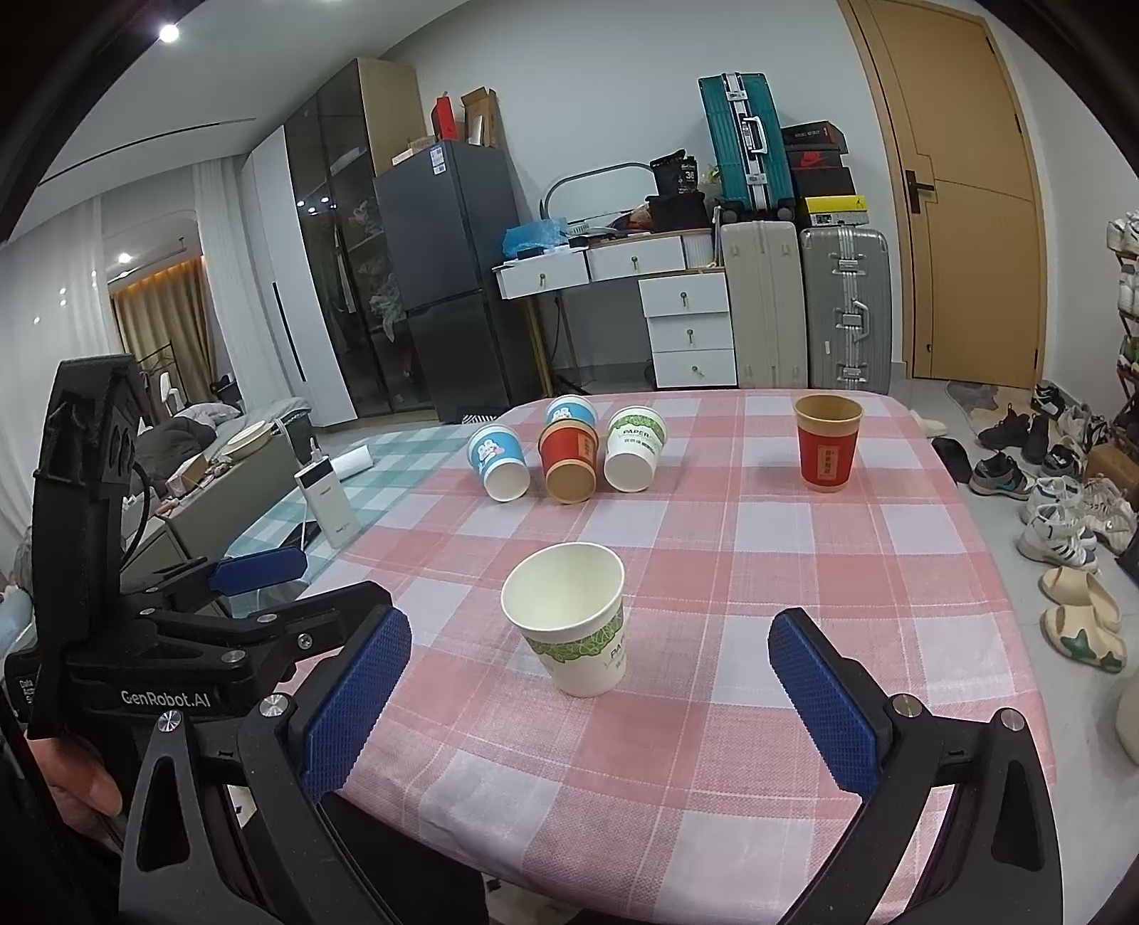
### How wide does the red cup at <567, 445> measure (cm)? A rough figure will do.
About 6 cm, judging by the image.

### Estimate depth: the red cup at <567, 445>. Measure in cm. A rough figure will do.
Somewhere near 49 cm.

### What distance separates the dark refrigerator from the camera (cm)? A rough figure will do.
Maybe 165 cm.

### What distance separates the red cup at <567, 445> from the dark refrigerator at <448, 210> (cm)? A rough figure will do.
Around 182 cm.

